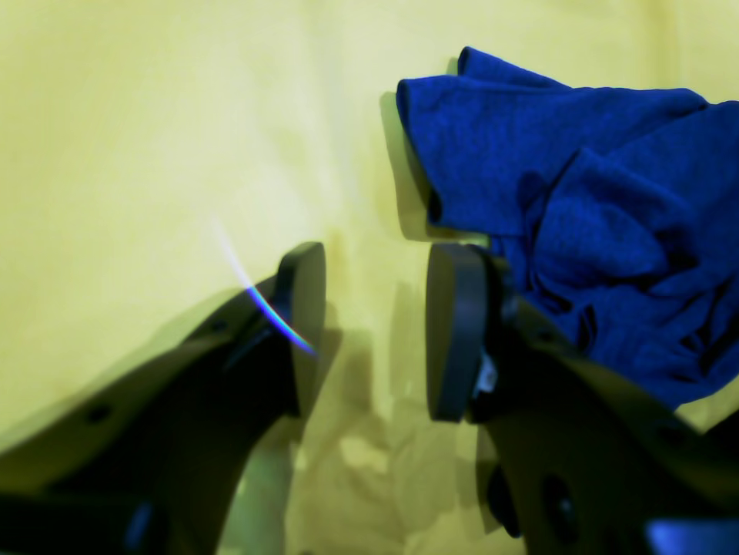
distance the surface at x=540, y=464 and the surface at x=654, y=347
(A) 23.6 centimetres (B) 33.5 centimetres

A

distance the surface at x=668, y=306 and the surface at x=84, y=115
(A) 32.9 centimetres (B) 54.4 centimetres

A

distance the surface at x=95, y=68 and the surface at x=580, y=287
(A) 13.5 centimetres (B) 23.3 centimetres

B

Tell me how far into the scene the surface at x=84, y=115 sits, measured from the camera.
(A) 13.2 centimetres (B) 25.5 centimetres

A

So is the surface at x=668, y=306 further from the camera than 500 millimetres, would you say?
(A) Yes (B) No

B

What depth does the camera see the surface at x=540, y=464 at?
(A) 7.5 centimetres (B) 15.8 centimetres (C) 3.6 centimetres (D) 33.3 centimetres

A

